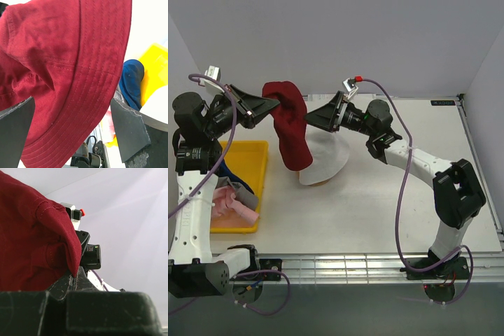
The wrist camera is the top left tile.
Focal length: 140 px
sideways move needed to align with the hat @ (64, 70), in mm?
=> 9 millimetres left
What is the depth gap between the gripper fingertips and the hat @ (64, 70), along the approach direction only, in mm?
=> 26 millimetres
